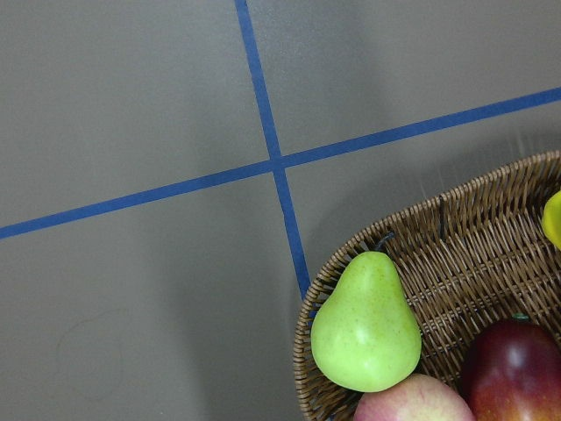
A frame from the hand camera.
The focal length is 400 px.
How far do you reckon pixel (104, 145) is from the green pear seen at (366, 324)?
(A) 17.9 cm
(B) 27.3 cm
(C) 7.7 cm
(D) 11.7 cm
B
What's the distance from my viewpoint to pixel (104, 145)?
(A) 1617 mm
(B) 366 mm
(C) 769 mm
B
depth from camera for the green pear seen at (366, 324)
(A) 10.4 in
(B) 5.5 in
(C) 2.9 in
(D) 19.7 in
A
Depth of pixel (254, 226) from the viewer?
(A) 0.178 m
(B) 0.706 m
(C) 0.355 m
C
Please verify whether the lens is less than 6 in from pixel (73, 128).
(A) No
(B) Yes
A
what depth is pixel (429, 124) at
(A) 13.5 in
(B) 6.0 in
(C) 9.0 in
A
